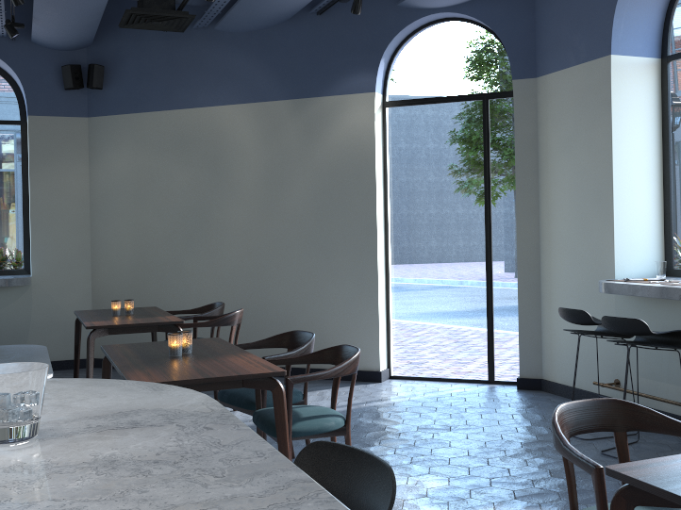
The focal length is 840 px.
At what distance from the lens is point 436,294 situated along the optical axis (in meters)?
7.72

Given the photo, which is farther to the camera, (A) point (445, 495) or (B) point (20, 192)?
(B) point (20, 192)

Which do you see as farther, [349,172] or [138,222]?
[138,222]

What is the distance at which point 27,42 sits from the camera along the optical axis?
347 inches

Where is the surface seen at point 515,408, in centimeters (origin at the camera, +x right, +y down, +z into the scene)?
(135, 119, 644)

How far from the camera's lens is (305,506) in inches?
35.0

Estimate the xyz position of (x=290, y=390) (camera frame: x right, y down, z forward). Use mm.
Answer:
(-232, 639, 3969)

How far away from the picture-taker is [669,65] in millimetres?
6260

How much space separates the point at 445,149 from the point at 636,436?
3.22 meters

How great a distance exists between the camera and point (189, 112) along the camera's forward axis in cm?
852

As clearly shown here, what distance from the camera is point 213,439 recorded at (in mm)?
1190

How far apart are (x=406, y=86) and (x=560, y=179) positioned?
5.97 ft

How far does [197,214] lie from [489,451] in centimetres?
436

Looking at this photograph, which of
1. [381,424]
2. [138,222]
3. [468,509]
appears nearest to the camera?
[468,509]

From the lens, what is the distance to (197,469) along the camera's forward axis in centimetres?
104

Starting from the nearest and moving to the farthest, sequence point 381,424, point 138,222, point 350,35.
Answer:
point 381,424
point 350,35
point 138,222

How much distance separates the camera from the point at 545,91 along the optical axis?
22.8 feet

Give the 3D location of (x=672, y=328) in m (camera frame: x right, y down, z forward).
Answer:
(2.27, 0.50, 5.65)

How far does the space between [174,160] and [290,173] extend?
1343mm

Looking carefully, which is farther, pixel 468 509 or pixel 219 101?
pixel 219 101

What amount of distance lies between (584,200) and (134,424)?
18.7 ft

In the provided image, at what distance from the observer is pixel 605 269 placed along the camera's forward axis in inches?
248

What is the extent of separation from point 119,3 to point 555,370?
19.0ft
